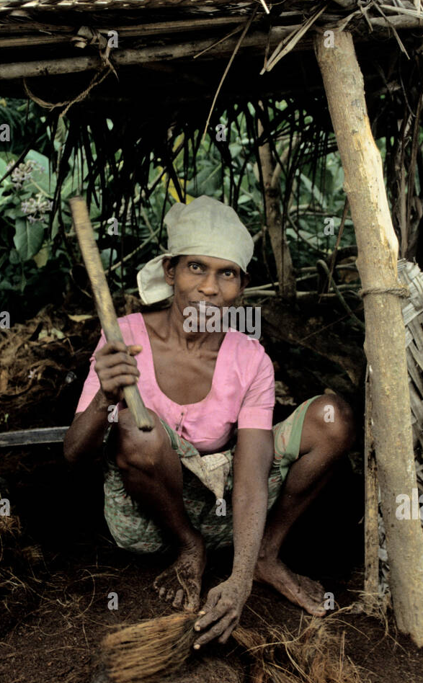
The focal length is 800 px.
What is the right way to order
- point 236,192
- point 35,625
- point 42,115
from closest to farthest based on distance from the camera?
1. point 35,625
2. point 236,192
3. point 42,115

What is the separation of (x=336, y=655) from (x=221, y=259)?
126cm

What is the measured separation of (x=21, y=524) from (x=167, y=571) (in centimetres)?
61

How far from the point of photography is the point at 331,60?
2316 millimetres

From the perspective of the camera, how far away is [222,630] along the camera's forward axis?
217cm

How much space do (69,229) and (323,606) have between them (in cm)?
257

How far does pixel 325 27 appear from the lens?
7.49 feet

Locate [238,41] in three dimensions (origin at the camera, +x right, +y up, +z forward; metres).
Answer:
(0.07, 0.83, 2.24)

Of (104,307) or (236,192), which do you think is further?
(236,192)

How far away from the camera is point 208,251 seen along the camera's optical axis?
8.35ft

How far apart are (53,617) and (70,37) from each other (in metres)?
1.69

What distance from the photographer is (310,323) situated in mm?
3867

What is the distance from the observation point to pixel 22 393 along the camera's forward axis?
3.96m

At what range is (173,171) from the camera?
10.6 ft

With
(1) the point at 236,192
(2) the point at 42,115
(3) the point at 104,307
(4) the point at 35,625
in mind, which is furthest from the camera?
(2) the point at 42,115

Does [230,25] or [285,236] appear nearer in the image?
[230,25]

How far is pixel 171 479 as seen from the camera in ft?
8.03

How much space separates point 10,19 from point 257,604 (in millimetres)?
1871

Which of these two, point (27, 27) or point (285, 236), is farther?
point (285, 236)

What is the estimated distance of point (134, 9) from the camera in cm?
206

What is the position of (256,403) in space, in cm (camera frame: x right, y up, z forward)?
(15, -20, 266)

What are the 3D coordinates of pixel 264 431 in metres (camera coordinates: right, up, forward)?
(0.17, -0.29, 2.60)

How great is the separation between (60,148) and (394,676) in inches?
88.1
